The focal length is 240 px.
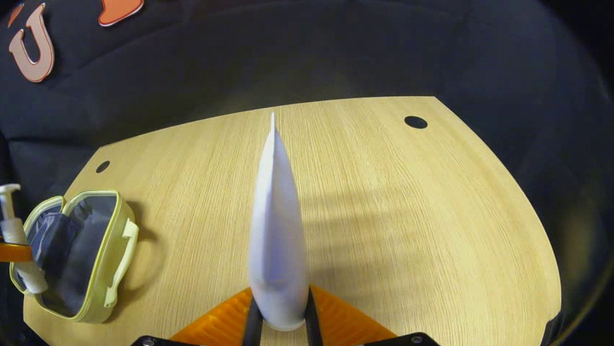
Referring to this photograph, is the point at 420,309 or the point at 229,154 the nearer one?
the point at 420,309

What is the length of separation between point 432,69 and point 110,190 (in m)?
0.783

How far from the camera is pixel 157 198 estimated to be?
15.85 inches

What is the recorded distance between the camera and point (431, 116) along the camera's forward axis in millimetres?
505

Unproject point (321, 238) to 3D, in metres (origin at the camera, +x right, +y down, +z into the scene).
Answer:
(0.021, 0.101, 0.311)

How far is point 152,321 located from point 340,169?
41.6 centimetres

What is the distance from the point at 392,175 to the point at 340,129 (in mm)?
173

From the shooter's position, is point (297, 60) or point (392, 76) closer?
point (297, 60)

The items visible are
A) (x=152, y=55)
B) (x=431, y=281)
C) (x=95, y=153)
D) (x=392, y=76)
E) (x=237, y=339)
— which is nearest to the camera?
(x=237, y=339)

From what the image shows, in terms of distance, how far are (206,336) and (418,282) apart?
0.866 ft

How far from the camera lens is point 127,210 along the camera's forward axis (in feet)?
1.058

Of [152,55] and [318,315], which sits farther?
[152,55]

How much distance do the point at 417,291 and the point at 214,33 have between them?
0.595 meters

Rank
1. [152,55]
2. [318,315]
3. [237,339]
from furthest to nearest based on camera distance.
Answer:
[152,55]
[318,315]
[237,339]

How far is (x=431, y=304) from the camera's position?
0.216 metres

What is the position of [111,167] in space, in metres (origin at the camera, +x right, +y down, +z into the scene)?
(-0.557, -0.028, 0.504)

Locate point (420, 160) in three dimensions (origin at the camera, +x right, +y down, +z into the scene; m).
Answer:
(0.211, -0.028, 0.401)

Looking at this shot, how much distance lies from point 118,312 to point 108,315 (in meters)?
0.022

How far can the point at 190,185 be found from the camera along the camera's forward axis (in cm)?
42.1

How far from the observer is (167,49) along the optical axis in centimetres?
37.0

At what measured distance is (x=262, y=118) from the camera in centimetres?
56.4

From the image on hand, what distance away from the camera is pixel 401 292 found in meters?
0.236

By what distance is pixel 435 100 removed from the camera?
559 mm
